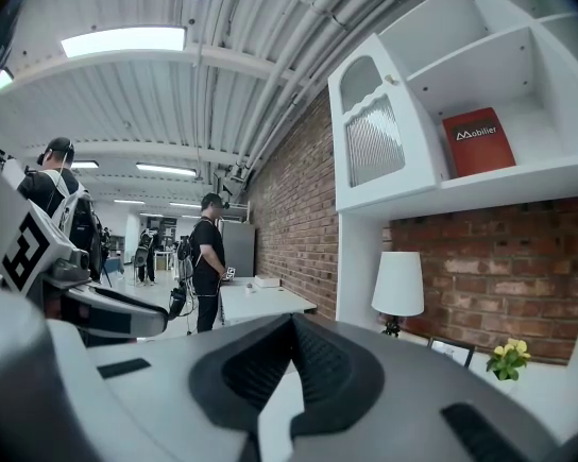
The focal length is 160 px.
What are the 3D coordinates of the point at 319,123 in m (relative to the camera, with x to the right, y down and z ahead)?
(0.251, -0.914, 1.216)

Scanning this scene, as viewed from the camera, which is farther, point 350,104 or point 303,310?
point 303,310

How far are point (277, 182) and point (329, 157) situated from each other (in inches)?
39.23

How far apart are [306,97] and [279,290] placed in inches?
75.19

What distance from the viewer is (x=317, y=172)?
3.936 feet

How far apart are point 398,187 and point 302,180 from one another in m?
1.154

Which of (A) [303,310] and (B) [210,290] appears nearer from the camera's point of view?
(A) [303,310]

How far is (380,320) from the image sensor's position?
0.574 m

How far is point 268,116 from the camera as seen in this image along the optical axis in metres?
1.822

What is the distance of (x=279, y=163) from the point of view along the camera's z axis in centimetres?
196.0

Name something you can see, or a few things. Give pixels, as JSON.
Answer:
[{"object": "ribbed white ceiling", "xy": [268, 28]}]

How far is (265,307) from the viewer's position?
1.014 m

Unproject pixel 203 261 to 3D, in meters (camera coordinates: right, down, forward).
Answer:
(-0.758, 0.268, 1.317)

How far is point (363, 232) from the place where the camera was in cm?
54.8

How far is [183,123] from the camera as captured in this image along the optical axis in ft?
6.587

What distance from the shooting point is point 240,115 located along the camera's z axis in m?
1.964

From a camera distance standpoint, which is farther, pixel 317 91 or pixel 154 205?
pixel 154 205

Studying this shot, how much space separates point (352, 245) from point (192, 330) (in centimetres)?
238.6
